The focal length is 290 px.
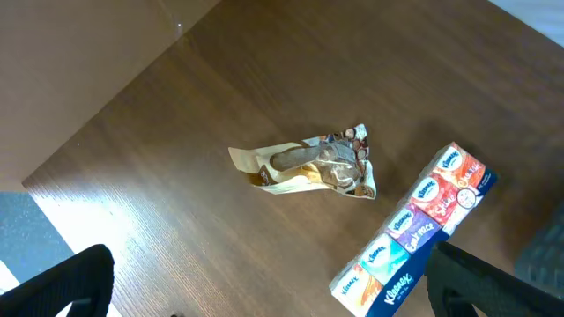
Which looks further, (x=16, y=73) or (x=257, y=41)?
(x=257, y=41)

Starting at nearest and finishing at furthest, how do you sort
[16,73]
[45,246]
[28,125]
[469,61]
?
[16,73] → [28,125] → [469,61] → [45,246]

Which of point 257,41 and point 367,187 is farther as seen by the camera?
point 257,41

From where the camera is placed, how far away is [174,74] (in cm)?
52.2

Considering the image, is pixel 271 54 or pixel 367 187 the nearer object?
pixel 367 187

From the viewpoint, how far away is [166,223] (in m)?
0.462

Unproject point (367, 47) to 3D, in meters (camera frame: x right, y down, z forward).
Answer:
(0.150, -0.198, 0.503)

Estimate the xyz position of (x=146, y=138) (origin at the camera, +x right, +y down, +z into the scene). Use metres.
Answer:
(-0.238, -0.036, 0.498)

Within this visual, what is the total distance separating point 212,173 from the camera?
0.474 meters

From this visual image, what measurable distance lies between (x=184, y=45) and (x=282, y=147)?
0.277m

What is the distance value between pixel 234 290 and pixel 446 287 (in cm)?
40.2

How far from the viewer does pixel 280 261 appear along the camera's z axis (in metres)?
0.434

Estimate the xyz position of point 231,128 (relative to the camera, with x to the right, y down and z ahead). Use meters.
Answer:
(-0.088, -0.053, 0.489)

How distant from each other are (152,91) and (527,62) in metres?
0.647

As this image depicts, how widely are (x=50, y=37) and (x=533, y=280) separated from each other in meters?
0.719

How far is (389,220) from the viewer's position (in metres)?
0.390

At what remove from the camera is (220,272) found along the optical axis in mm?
437

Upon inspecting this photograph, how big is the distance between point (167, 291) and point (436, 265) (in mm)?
452

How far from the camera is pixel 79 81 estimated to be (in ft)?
1.471

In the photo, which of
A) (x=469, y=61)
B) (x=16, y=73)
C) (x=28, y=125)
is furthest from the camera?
(x=469, y=61)

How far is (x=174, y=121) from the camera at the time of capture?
0.501m

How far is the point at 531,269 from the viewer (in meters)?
0.386

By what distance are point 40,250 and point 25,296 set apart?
1.714 m
